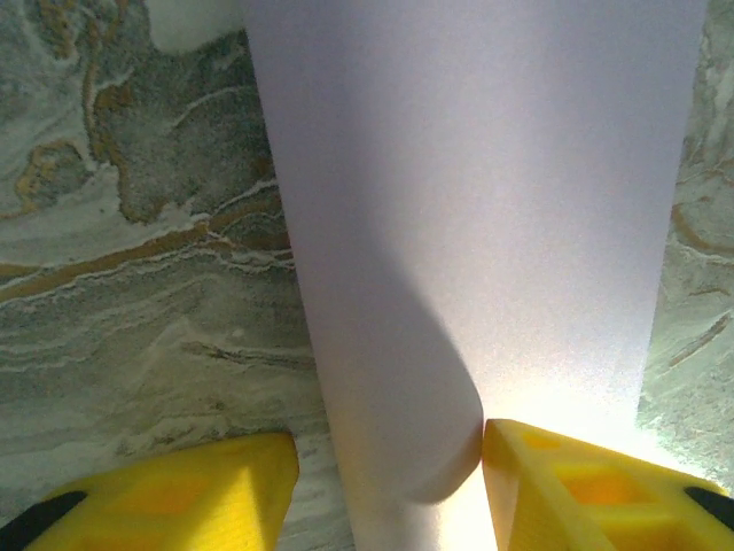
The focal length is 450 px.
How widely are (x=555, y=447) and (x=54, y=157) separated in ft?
0.286

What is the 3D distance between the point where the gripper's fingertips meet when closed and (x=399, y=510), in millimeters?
18

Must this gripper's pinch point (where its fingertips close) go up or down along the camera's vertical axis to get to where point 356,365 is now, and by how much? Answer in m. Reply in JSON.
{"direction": "up", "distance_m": 0.018}

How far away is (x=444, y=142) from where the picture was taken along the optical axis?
0.245ft

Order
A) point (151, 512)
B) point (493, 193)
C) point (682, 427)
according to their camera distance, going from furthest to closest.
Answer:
point (682, 427) → point (493, 193) → point (151, 512)

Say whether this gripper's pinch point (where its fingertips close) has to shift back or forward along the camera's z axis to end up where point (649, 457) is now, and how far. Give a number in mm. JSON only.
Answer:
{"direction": "forward", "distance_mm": 53}

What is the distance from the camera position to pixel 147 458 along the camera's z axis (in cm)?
8.0

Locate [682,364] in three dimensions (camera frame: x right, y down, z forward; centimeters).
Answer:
(9.3, 2.6, 13.3)

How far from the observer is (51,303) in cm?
6.5

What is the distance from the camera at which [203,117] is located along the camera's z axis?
0.208ft

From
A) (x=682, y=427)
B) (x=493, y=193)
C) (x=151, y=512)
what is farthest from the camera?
(x=682, y=427)

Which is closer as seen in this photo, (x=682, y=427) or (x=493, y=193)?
(x=493, y=193)

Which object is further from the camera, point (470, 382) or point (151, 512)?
point (470, 382)

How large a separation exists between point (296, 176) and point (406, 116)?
0.020 m

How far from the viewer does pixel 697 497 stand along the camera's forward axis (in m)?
0.060

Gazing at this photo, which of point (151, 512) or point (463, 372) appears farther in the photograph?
point (463, 372)

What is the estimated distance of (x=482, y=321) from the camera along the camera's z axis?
91 mm

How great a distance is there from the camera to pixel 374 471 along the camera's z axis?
0.094m

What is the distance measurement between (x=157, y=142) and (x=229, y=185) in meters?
0.011

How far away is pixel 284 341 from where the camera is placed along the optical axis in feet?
0.267

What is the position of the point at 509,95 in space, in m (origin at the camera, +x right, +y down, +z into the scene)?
(0.023, -0.031, 0.076)

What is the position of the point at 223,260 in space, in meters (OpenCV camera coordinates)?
(-0.024, -0.003, 0.072)

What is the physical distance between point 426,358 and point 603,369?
5.6cm

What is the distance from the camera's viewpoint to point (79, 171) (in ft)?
0.198

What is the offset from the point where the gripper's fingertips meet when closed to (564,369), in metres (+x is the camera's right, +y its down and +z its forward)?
(0.044, -0.013, 0.014)

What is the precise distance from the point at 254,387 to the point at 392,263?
34 mm
